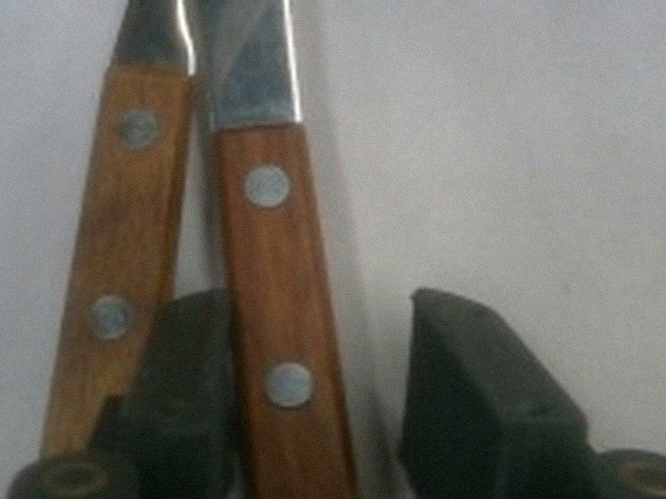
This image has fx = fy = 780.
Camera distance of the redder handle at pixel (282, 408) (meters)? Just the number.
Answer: 0.085
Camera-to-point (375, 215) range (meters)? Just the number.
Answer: 0.120
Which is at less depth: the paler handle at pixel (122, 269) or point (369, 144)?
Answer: paler handle at pixel (122, 269)
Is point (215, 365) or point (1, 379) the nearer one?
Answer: point (215, 365)
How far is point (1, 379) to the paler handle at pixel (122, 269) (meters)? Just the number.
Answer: 0.034
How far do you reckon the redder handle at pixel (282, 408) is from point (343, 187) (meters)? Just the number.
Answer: 0.046
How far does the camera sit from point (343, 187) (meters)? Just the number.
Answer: 0.121
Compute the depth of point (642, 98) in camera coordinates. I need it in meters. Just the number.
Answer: 0.129
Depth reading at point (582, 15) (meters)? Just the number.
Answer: 0.133
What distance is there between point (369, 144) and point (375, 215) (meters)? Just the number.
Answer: 0.012
